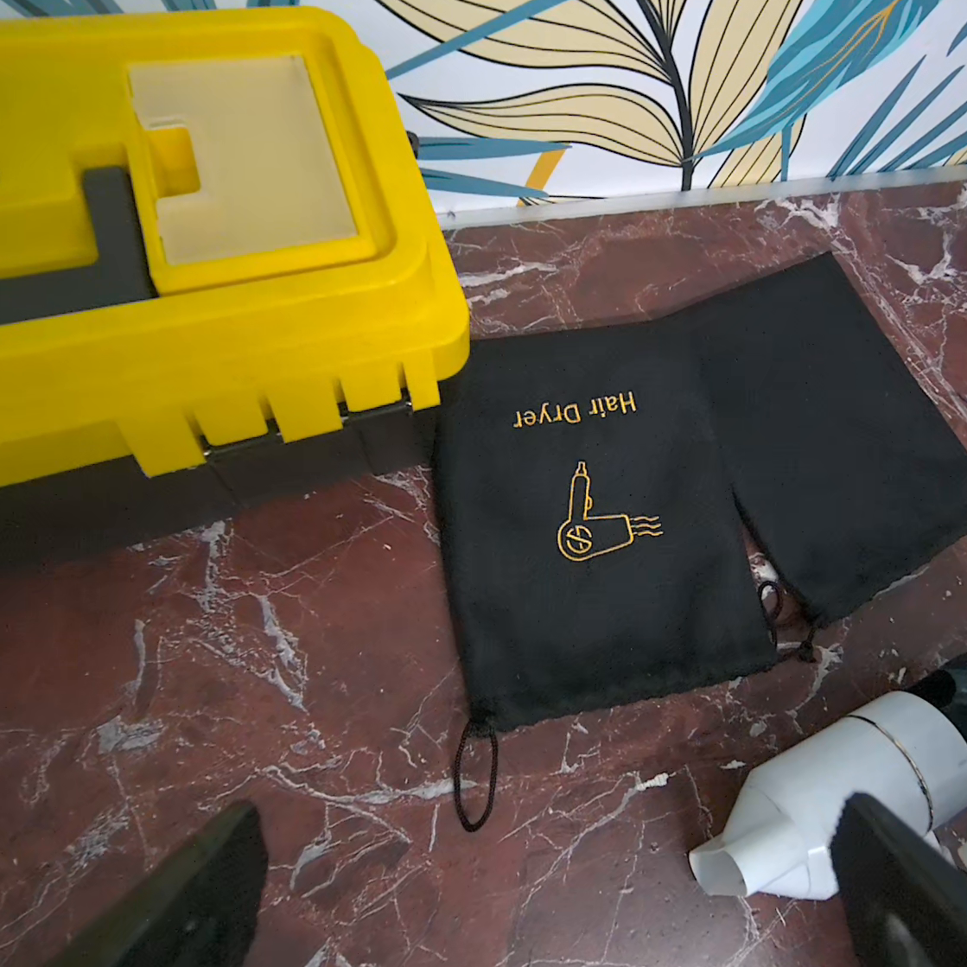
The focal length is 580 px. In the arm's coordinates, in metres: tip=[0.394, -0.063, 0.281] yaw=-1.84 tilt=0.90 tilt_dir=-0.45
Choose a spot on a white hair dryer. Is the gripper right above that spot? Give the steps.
White hair dryer: pixel (881, 774)
Going straight down, the gripper lands at: (451, 777)
Gap right in the image ≈ 0.216 m
Gap up in the image ≈ 0.000 m
Image right, in the arm's axes = (cos(yaw), sin(yaw)) = (cos(-1.84), sin(-1.84)) = (-0.266, -0.964)
Image up, in the arm's axes = (-sin(yaw), cos(yaw)) = (0.964, -0.266)
Move = gap right × image right + gap up × image up = 0.216 × (-0.266, -0.964) + 0.000 × (0.964, -0.266) = (-0.057, -0.208) m
Target = tip + move = (0.394, -0.063) + (-0.057, -0.208) = (0.337, -0.271) m
Length of the move = √((-0.057)² + (-0.208)²) = 0.216 m
Lined up (within 0.02 m)? 0.216 ≥ 0.02, so no
